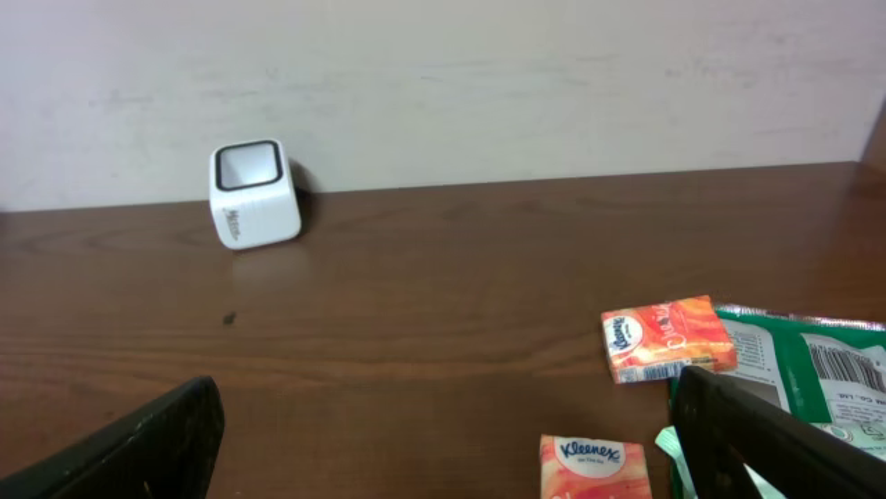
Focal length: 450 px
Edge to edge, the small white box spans 0.087 m.
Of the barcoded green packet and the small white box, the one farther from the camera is the small white box.
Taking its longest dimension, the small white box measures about 0.123 m.
